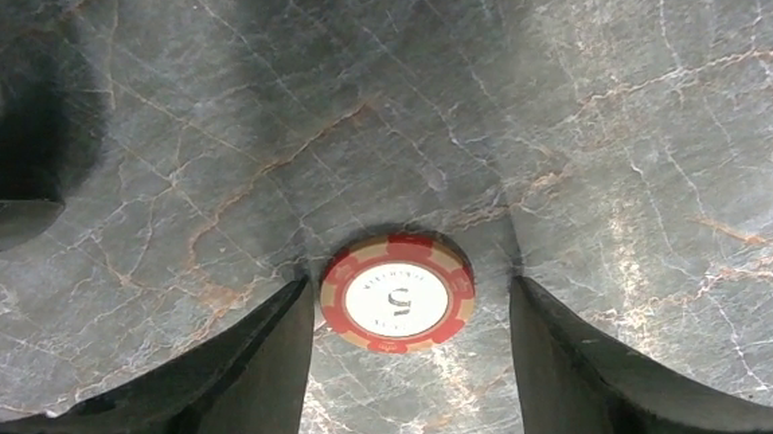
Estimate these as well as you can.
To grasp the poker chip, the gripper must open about 4 centimetres.
